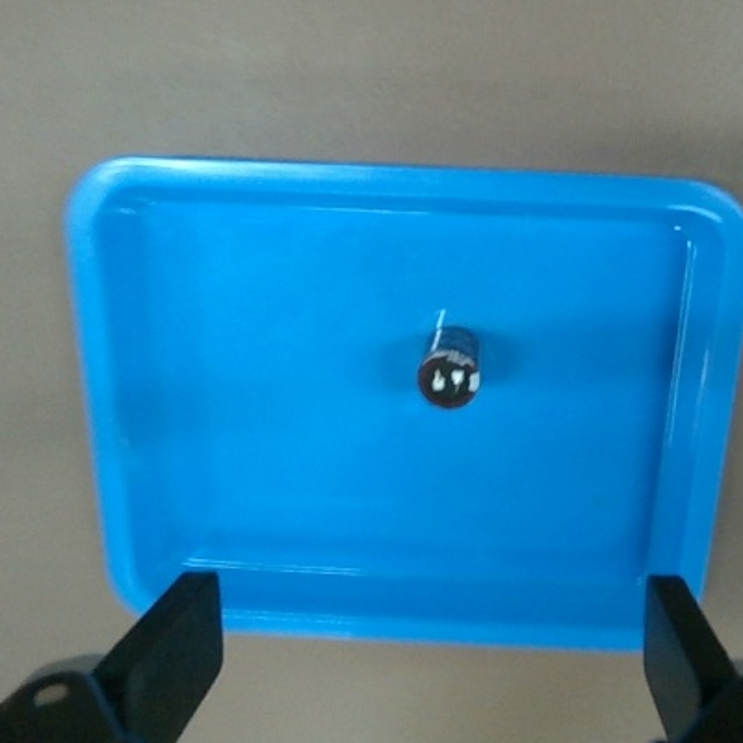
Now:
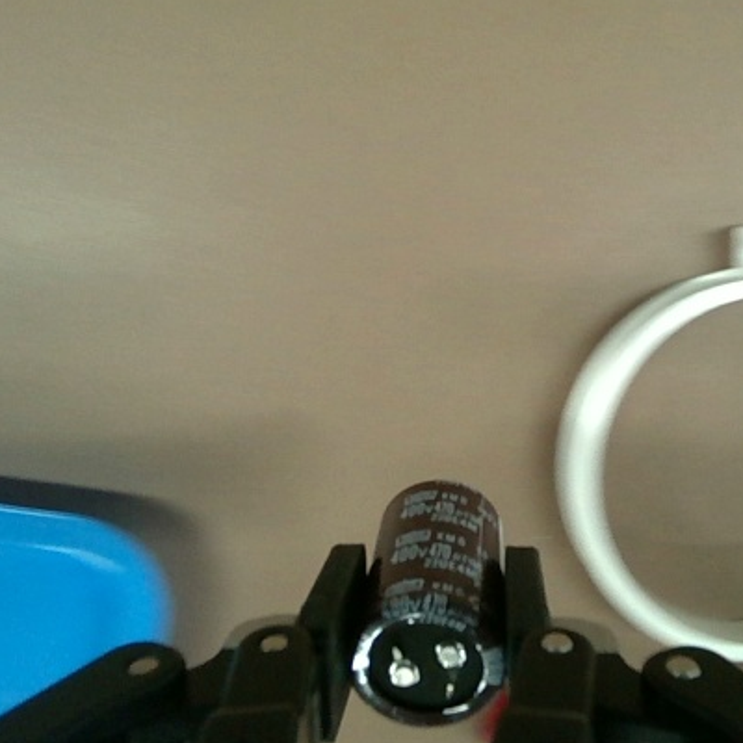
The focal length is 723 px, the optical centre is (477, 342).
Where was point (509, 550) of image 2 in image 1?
on the gripper
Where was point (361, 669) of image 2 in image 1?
moved
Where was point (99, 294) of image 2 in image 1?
[667, 11]
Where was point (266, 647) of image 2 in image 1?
on the gripper
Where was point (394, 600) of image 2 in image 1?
moved
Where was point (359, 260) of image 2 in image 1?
out of view
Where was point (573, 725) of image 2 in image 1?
on the gripper
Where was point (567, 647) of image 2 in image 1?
on the gripper
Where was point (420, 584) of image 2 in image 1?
moved
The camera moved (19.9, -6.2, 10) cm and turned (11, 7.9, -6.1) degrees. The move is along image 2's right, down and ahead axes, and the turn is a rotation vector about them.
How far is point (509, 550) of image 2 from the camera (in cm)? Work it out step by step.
Same point in image 1: it moves with the camera, so can't triangulate
Depth ≈ 15.9 cm
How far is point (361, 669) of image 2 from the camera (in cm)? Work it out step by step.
Same point in image 1: it moved, so can't triangulate
Depth ≈ 13.3 cm
